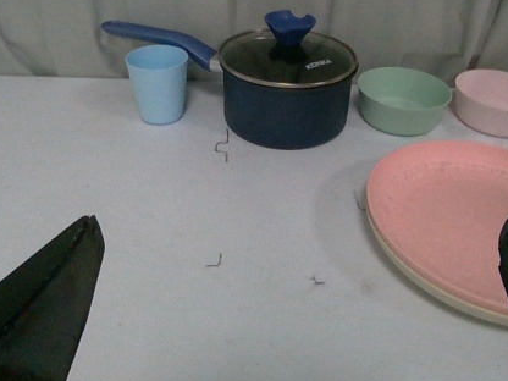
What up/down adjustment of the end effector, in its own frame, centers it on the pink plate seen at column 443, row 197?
For the arm to point straight at the pink plate seen at column 443, row 197, its up/down shift in the gripper's frame is 25.0 centimetres down.
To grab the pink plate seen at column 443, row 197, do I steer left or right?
The pink plate seen at column 443, row 197 lies to the gripper's right.
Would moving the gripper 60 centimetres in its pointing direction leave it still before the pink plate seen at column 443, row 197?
no
